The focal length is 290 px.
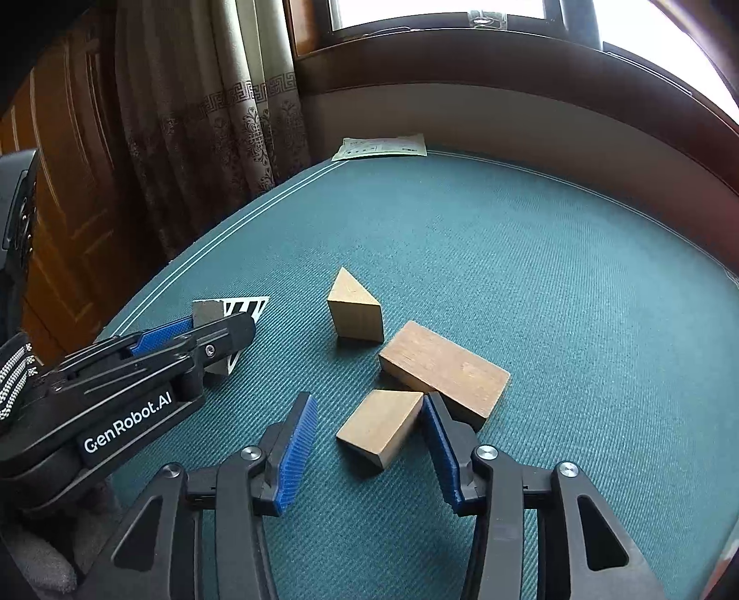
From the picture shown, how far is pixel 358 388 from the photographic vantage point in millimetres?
141

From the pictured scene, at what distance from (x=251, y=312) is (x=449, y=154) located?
1.255 feet

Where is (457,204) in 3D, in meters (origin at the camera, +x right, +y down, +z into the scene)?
(0.086, -0.119, 0.255)

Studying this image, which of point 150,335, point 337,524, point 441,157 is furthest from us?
point 441,157

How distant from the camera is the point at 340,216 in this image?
264mm

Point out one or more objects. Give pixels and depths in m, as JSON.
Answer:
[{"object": "small wooden wedge", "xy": [381, 427], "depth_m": 0.105}, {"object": "paper sheet", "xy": [384, 148], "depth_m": 0.393}]

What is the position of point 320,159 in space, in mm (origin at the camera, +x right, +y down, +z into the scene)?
(-123, -407, 607)

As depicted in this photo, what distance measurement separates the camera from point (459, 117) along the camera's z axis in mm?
379

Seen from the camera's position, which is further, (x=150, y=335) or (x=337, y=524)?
(x=150, y=335)

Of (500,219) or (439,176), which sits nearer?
(500,219)

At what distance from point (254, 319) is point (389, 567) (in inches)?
5.68

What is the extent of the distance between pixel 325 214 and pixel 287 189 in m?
0.114

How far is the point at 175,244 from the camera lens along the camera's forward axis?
0.774 m

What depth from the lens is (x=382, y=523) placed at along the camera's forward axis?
0.097 metres

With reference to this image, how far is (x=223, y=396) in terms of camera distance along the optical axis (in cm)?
14.6

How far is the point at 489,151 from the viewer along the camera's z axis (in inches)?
15.33

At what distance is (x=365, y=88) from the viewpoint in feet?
1.390

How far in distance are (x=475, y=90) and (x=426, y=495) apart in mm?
535
